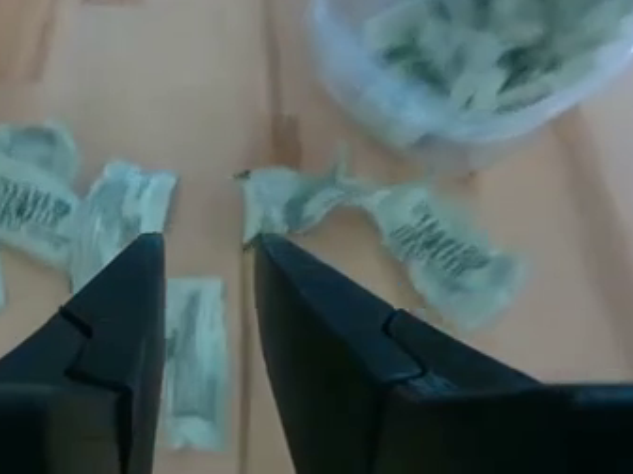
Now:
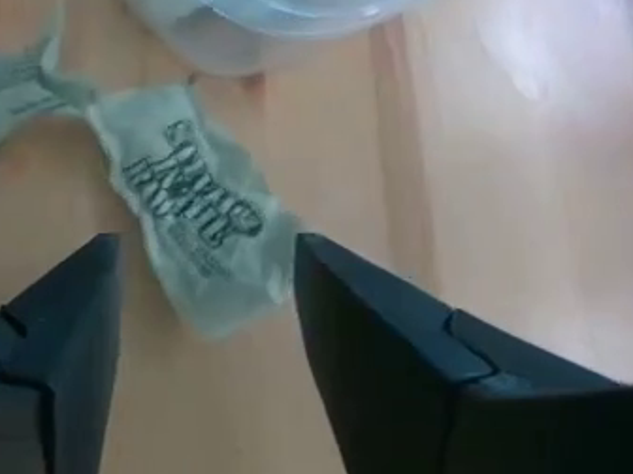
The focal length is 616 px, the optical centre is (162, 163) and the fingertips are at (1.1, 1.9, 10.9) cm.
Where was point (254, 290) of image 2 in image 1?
[488, 299]
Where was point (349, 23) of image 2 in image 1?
[526, 128]
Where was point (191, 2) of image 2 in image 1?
[415, 134]
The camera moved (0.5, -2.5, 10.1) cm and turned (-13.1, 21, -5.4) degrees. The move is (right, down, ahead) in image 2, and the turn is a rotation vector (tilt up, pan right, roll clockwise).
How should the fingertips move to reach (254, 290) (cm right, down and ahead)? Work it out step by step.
Match in image 1: (488, 299)
Lens distortion: small
Without the rotation = (488, 299) rotated by (13.1, -21, 5.4) degrees = (226, 164)
Parallax in y = 164 - 290 = -126 px
Pixels from centre = 164 - 163 = 1 px
Depth = (focal length × move down - pixels from centre × move ahead) / parallax = (616 × (-2.5) - 1 × 10.1) / (-126) = (-1540 - 10.1) / (-126) = -1550.1 / (-126) = 12.3 cm
Right of the camera = (x - centre x) × depth / focal length = (254 - 162) × 12.3 / 616 = 1.8 cm
Down from the camera = (y - centre y) × depth / focal length = (290 - 163) × 12.3 / 616 = 2.5 cm
Offset = (right, down, depth) - fingertips = (1.8, 2.5, 12.3) - (1.1, 1.9, 10.9) = (0.7, 0.6, 1.4) cm
Between the fingers? maybe
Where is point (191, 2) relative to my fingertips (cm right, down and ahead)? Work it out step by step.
Match in image 1: (415, 134)
Lens distortion: small
Without the rotation = (415, 134) rotated by (13.1, -21, 5.4) degrees = (188, 8)
Parallax in y = 8 - 2 = 6 px, too small to triangulate
Depth ≈ 12.0 cm
Right of the camera = (x - centre x) × depth / focal length = (191 - 162) × 12.0 / 616 = 0.6 cm
Down from the camera = (y - centre y) × depth / focal length = (2 - 163) × 12.0 / 616 = -3.1 cm
Offset = (right, down, depth) - fingertips = (0.6, -3.1, 12.0) - (1.1, 1.9, 10.9) = (-0.5, -5.0, 1.1) cm
Between the fingers? no
